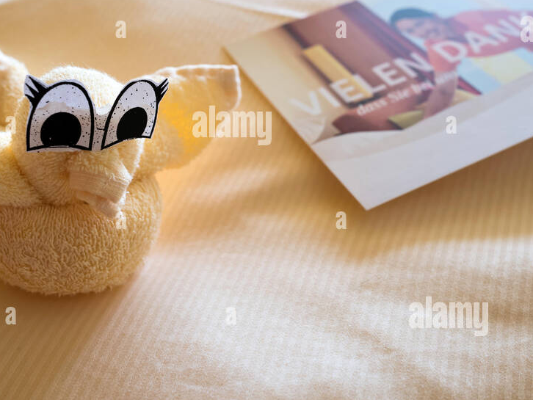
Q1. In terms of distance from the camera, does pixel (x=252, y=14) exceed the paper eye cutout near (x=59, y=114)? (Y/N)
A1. Y

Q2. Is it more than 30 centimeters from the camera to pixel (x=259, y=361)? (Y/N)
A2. Y

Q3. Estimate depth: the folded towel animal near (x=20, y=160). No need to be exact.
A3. 53 centimeters

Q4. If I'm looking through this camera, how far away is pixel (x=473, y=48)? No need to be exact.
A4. 74 centimeters

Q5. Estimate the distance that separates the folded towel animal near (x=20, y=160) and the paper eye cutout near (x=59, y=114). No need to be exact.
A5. 6 centimeters

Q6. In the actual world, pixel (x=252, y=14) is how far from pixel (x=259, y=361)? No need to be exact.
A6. 33 centimeters

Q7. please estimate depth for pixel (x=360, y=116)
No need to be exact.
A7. 69 centimeters

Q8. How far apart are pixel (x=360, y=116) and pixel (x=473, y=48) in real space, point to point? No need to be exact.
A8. 12 centimeters

